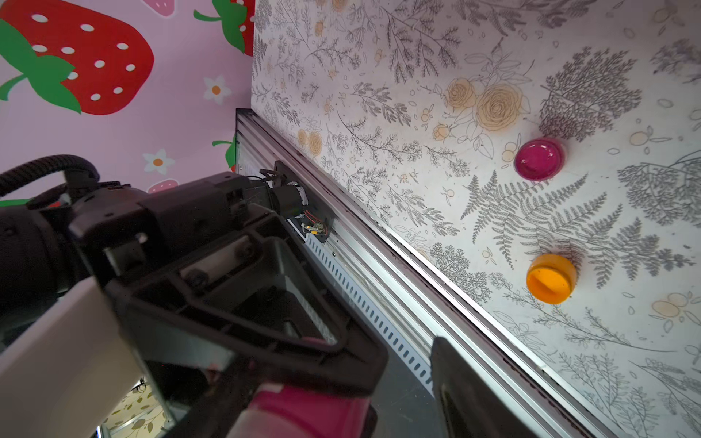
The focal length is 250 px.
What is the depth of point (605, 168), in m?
0.19
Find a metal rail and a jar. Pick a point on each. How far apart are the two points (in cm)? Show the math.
Metal rail: at (398, 266), depth ≈ 37.3 cm
Jar: at (314, 411), depth ≈ 6.9 cm
Gap across the image ≈ 9.1 cm
Depth gap = 37.3 − 6.9 = 30.4 cm
Straight-line distance = √(gap across the image² + depth gap²) = √(9.1² + 30.4²) = 31.7 cm
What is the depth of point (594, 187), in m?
0.20
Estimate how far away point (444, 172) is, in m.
0.29
